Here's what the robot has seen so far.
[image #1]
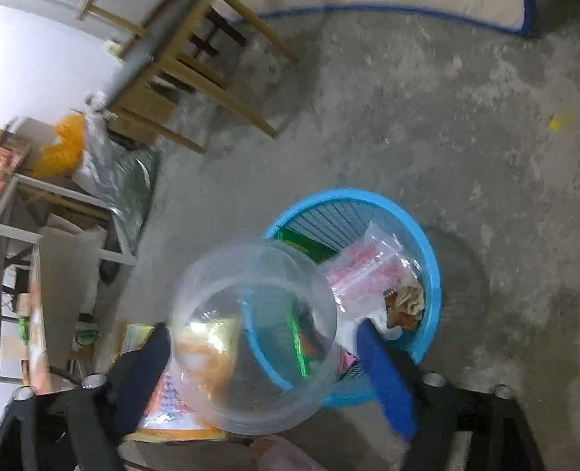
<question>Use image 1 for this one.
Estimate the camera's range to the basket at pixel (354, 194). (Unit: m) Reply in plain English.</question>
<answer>From the lens, the basket at pixel (354, 194) is about 0.302 m away.</answer>
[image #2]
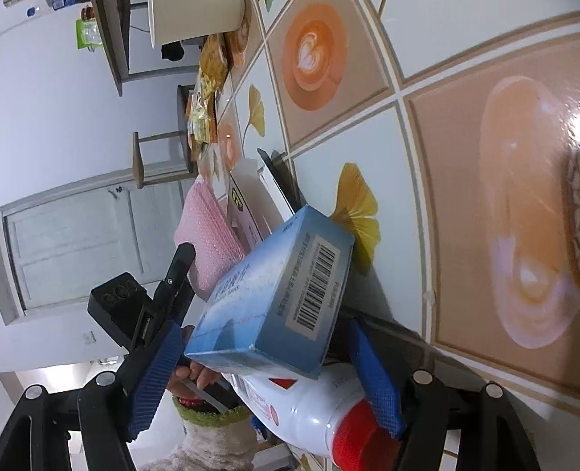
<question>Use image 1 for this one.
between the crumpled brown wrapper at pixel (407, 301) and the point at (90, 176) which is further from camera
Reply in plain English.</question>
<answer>Of the crumpled brown wrapper at pixel (407, 301) and the point at (90, 176), the one with the larger depth is the point at (90, 176).</answer>
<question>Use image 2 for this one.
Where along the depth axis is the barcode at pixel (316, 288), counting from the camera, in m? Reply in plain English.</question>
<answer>Judging by eye, the barcode at pixel (316, 288) is 0.106 m from the camera.</answer>
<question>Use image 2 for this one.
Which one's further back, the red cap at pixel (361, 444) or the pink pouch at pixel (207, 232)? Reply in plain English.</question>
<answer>Out of the red cap at pixel (361, 444) and the pink pouch at pixel (207, 232), the one further from the camera is the pink pouch.</answer>
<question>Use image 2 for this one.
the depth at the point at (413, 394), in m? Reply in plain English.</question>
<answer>The scene depth at the point at (413, 394) is 0.067 m.</answer>
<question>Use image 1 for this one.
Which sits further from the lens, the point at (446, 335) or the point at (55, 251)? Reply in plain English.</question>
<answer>Comparing the point at (55, 251) with the point at (446, 335), the object at greater depth is the point at (55, 251).</answer>
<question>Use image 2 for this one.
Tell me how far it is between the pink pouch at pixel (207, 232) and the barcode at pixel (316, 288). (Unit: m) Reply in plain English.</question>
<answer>Measured in 3D, the distance from the pink pouch at pixel (207, 232) to the barcode at pixel (316, 288) is 0.144 m.</answer>
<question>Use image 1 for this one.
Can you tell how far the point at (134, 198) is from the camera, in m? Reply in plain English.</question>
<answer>The point at (134, 198) sits 1.068 m from the camera.</answer>
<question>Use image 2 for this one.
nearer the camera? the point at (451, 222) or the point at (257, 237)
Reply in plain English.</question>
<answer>Weighing the point at (451, 222) against the point at (257, 237) for camera distance, the nearer is the point at (451, 222).</answer>
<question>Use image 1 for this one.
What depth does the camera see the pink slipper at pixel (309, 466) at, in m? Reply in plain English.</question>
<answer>Measured from the camera, the pink slipper at pixel (309, 466) is 0.404 m away.</answer>
